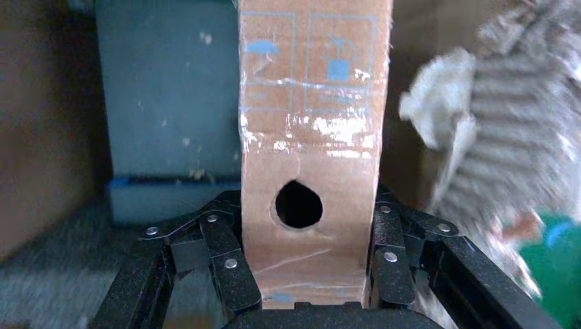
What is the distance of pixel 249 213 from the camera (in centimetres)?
11.4

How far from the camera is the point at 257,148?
0.352 ft

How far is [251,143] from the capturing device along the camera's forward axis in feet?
0.351

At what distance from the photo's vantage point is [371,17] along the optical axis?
0.097 metres
